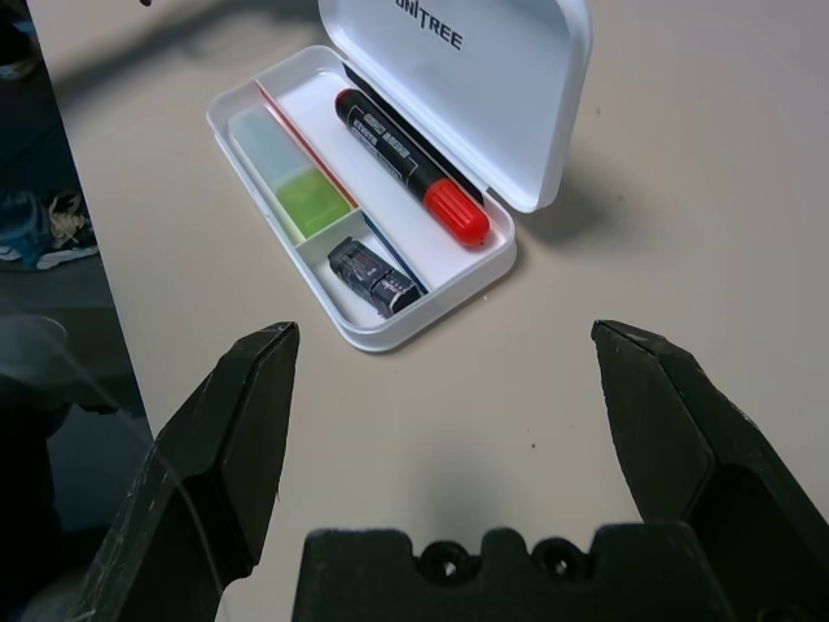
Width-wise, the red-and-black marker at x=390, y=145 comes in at 0.7 inches.
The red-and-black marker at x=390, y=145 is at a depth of 9.9 inches.
